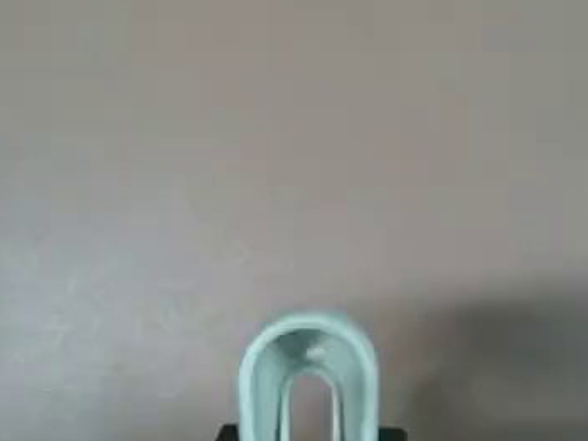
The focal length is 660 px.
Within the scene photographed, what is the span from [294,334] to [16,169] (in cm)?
16.7

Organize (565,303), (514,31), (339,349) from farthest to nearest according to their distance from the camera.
(514,31), (565,303), (339,349)

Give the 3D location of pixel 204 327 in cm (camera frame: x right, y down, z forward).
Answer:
(-3.3, 4.0, 24.8)

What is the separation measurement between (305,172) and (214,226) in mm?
41

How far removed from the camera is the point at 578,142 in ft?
0.823

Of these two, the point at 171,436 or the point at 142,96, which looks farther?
the point at 142,96

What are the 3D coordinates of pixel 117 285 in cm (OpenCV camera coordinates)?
(-6.7, 2.5, 25.3)

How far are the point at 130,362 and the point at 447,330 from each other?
0.119 m

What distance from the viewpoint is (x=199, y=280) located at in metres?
0.252

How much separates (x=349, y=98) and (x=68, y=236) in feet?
0.398

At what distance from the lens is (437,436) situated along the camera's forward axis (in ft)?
0.771

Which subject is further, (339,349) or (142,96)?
(142,96)

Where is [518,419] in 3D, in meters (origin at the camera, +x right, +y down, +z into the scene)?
(0.083, 0.074, 0.234)

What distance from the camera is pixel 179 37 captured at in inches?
10.61

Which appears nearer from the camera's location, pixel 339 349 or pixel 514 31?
pixel 339 349

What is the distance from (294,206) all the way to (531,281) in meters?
0.096

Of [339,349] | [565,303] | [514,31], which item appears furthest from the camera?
[514,31]

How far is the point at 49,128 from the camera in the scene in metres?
0.266

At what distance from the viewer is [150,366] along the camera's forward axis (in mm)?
247

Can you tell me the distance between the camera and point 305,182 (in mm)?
255

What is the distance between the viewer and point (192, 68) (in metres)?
0.267

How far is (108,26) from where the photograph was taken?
27.2 centimetres

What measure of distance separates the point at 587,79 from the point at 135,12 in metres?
0.184
